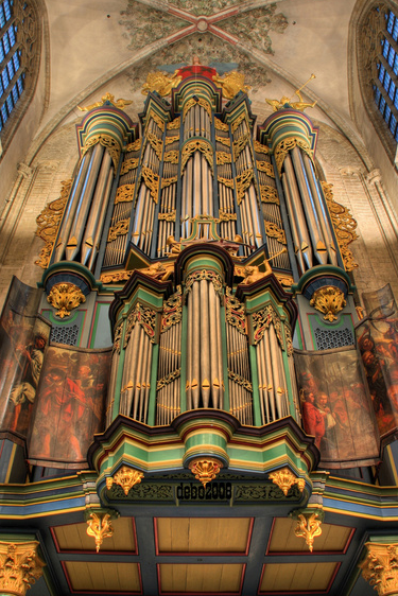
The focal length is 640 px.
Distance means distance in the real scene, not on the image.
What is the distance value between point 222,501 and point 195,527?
761 millimetres

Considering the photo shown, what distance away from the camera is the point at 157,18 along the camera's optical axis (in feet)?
68.2

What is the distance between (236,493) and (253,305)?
2.79 meters

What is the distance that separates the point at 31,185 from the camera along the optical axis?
17711 millimetres

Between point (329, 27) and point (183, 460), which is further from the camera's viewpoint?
point (329, 27)

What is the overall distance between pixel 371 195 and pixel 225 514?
1196cm

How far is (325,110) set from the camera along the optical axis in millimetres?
20348

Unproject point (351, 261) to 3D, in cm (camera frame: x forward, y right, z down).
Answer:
(1296, 309, -74)

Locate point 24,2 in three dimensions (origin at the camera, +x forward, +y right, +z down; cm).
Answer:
(1816, -495, -840)

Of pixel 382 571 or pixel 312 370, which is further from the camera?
pixel 312 370

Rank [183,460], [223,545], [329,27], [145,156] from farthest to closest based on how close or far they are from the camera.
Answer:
[329,27] → [145,156] → [223,545] → [183,460]

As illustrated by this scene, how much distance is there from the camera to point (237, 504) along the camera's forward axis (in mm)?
7597

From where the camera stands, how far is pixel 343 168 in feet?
61.0

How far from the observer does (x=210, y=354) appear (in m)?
7.80

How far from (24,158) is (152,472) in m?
13.5

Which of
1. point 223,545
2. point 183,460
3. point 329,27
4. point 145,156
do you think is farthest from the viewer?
point 329,27

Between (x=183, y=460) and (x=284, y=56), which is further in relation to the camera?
(x=284, y=56)

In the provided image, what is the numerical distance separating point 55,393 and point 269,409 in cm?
303

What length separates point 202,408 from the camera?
7055mm

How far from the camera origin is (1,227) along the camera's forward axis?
1602 cm

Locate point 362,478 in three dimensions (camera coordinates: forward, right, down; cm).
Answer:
(869, 222, 246)

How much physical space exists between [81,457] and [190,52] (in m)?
17.0

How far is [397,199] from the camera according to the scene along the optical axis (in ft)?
54.1
